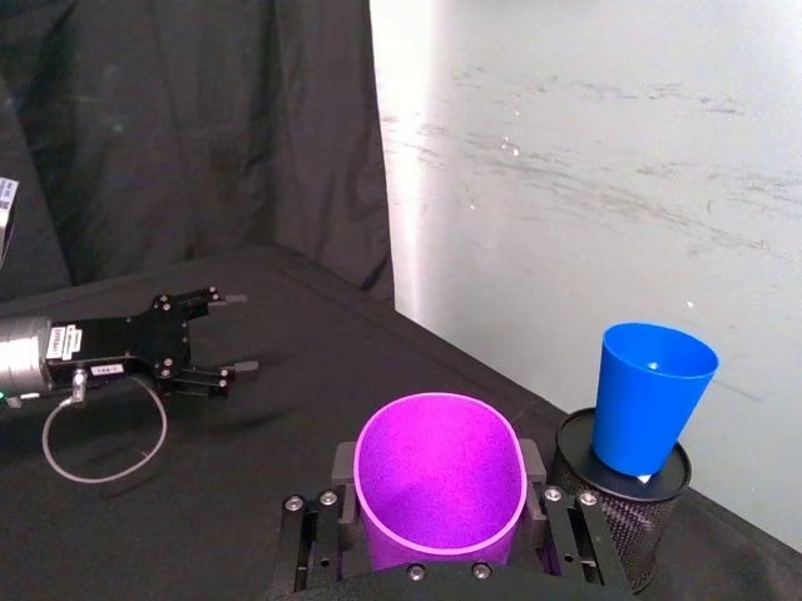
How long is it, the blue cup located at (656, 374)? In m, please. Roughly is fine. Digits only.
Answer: 0.09
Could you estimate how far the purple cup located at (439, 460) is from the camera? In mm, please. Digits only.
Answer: 170
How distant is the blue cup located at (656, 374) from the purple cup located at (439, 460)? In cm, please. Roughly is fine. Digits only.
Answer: 16
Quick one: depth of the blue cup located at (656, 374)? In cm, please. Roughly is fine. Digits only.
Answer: 26
